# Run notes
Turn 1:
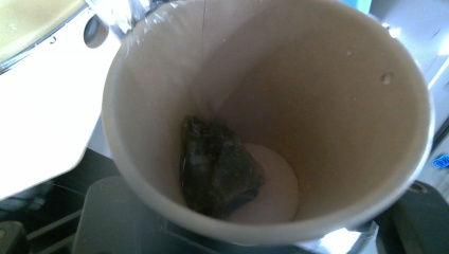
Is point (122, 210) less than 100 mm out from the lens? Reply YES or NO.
YES
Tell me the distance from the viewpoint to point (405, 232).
55 mm
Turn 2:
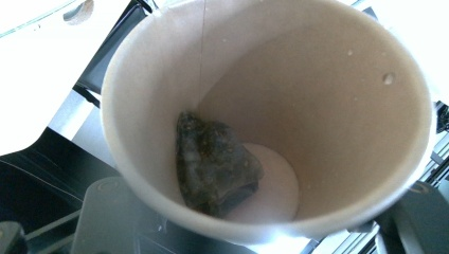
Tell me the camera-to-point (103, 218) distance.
57 mm
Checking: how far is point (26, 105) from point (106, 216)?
366 mm
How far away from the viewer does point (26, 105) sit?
321 mm
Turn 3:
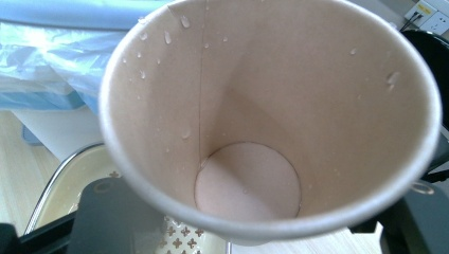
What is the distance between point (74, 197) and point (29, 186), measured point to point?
134 mm
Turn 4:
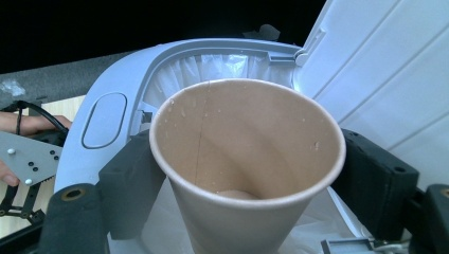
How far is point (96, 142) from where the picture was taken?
127 mm
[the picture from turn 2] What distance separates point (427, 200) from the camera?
60 mm
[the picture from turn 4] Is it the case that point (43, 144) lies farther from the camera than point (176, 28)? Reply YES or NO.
NO
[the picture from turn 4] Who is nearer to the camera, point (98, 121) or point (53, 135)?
Point (98, 121)
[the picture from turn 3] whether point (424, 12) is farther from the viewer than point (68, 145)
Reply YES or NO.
YES
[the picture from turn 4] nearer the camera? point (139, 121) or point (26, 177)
Point (139, 121)
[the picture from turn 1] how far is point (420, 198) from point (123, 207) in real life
79 mm
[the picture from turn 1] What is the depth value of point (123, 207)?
61 mm
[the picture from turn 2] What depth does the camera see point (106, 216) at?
58 mm
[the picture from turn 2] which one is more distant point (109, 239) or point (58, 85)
Point (58, 85)
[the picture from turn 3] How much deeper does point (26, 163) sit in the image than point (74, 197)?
92 mm
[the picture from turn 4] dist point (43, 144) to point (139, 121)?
185 mm
